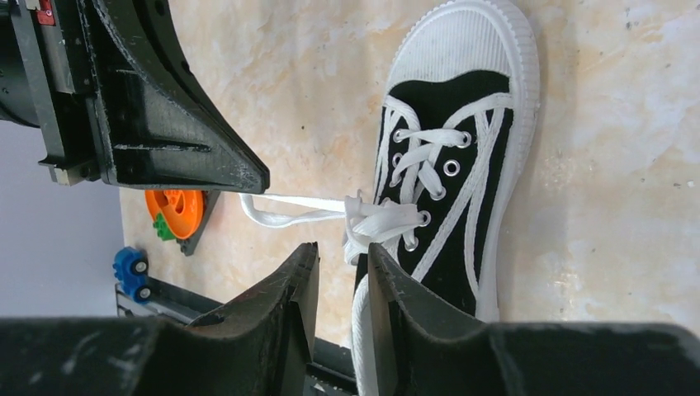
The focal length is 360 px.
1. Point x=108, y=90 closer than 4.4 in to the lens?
no
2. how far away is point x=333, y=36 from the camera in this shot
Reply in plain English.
From where the picture was taken, point x=333, y=36 is about 29.9 cm away.
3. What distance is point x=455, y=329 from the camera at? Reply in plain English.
Point x=455, y=329 lies at roughly 6.6 cm from the camera.
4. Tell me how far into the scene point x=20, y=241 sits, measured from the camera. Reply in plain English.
Point x=20, y=241 sits 59.2 cm from the camera.
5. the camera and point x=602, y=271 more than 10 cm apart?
yes
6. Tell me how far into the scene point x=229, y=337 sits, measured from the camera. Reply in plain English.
In camera coordinates, point x=229, y=337 has a depth of 5.0 cm.
